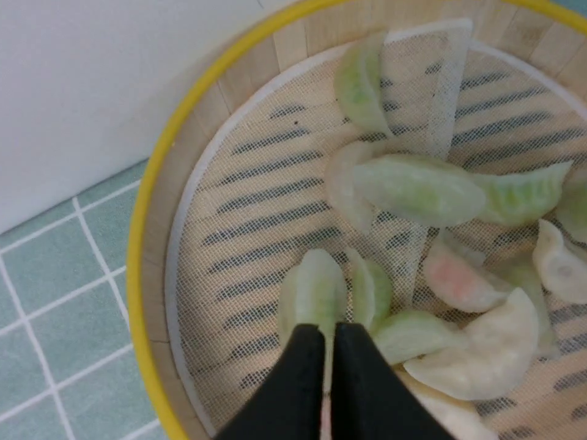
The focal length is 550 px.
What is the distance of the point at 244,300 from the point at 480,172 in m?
0.132

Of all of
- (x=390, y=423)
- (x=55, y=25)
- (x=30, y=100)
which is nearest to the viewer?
(x=390, y=423)

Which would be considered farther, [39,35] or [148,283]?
[148,283]

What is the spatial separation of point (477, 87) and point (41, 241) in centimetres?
24.4

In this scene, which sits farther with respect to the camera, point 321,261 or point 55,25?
point 321,261

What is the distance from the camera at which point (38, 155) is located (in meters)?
0.256

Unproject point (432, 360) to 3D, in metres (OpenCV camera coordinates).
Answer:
(0.058, 0.059, 0.230)

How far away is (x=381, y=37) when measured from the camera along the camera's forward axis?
0.937 feet

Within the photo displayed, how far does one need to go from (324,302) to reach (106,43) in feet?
0.465

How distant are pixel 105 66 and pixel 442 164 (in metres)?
0.150

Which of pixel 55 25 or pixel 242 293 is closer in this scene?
pixel 55 25

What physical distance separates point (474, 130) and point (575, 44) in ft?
0.197

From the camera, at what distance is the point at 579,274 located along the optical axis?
9.86 inches

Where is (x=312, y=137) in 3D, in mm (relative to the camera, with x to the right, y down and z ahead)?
(10, -42, 283)

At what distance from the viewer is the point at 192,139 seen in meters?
0.260

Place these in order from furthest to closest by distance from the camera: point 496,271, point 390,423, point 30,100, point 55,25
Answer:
point 496,271, point 30,100, point 55,25, point 390,423

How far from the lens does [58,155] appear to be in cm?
26.5

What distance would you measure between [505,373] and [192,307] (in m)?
0.141

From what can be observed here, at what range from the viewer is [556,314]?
0.248m

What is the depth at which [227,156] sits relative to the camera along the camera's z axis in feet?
0.926

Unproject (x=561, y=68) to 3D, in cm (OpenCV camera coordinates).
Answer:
(13.6, -7.7, 27.6)

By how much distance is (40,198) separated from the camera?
0.291 metres

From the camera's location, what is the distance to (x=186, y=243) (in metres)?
0.270
